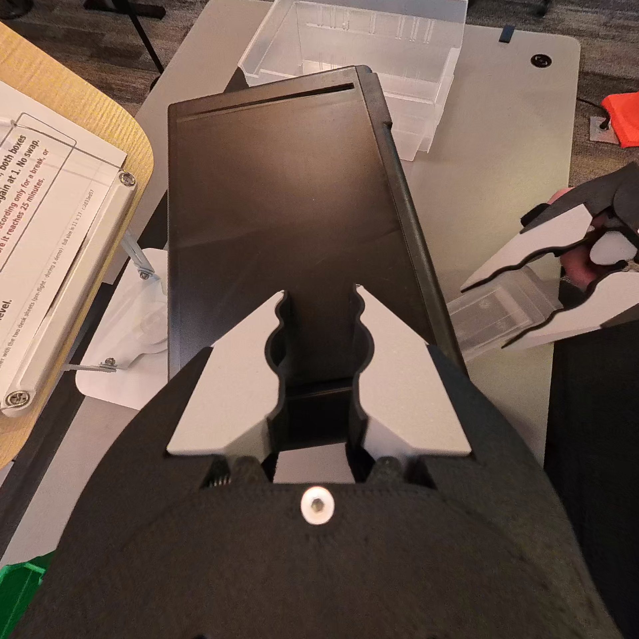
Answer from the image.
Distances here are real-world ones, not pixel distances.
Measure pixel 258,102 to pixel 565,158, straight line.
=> 19.5 inches
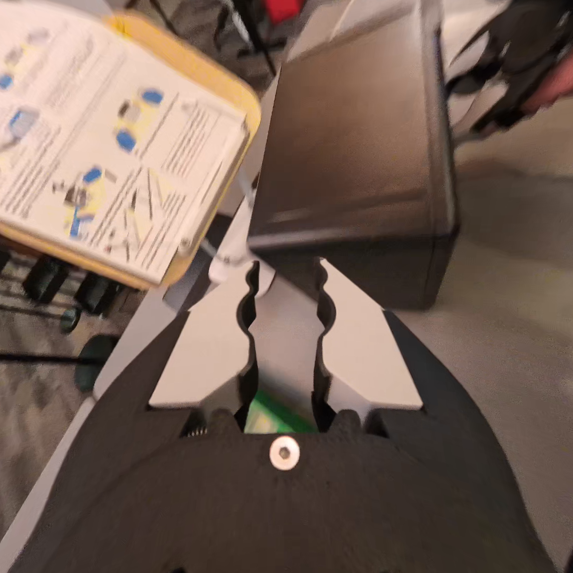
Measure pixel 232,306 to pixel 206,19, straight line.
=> 177.9 inches
